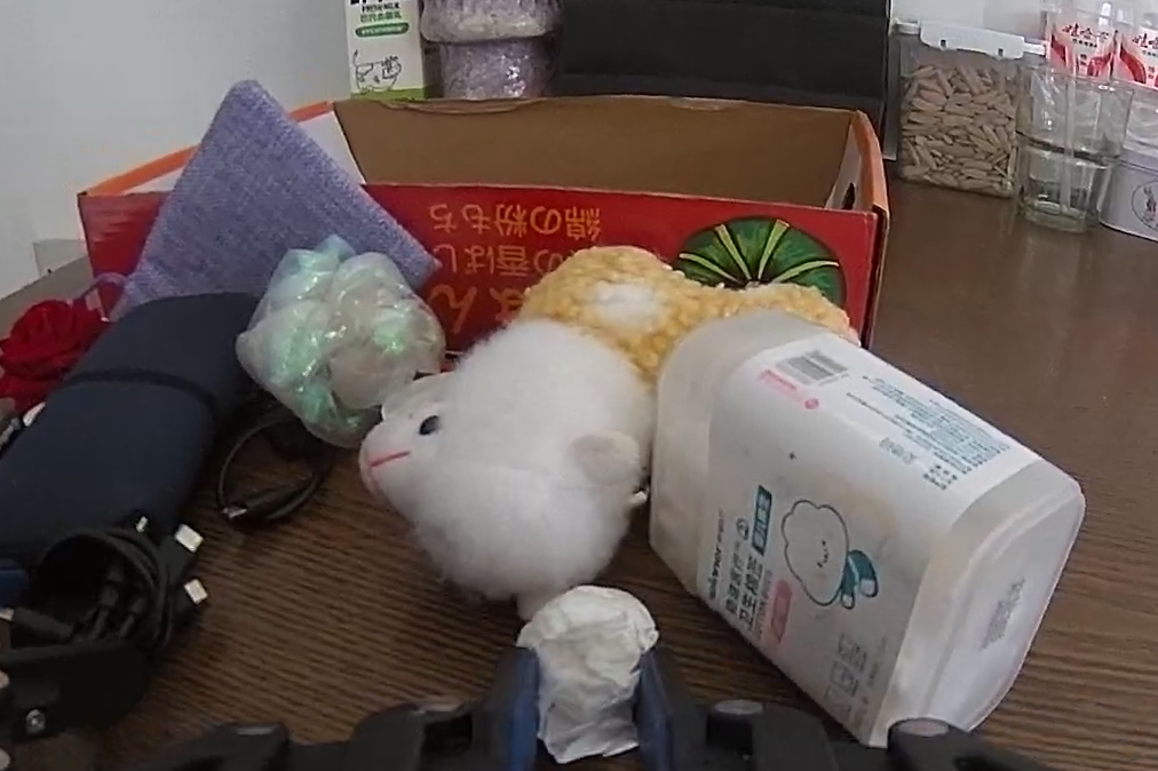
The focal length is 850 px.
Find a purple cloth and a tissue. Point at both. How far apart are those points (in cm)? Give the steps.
Purple cloth: at (256, 196), depth ≈ 27.6 cm
Tissue: at (587, 640), depth ≈ 14.4 cm
Offset across the image ≈ 17.2 cm
Depth offset = 27.6 − 14.4 = 13.2 cm
Distance = √(offset across the image² + depth offset²) = √(17.2² + 13.2²) = 21.7 cm
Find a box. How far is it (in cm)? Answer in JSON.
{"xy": [759, 206], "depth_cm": 24.6}
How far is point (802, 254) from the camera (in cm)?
25.1
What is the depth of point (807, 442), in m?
0.146
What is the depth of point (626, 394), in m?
0.196
